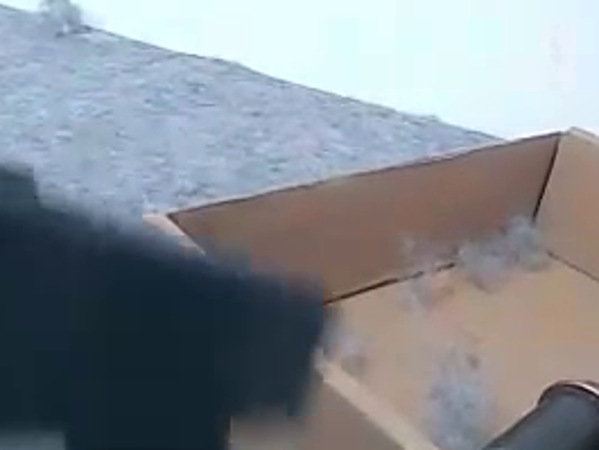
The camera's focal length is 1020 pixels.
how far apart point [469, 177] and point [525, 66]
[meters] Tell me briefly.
They're about 0.134 metres apart.

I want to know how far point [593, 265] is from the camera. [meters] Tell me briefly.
0.330 metres from the camera.

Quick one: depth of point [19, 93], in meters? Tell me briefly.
0.436 metres or so.

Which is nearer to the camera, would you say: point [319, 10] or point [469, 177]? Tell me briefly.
Point [469, 177].

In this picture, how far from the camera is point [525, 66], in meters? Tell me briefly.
Estimated at 0.441 metres.

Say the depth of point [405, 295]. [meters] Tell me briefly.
The camera is 0.316 metres from point [405, 295].

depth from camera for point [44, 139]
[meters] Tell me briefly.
The camera is 0.396 metres from point [44, 139].

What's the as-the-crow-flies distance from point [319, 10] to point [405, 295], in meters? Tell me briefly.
About 0.198 metres apart.

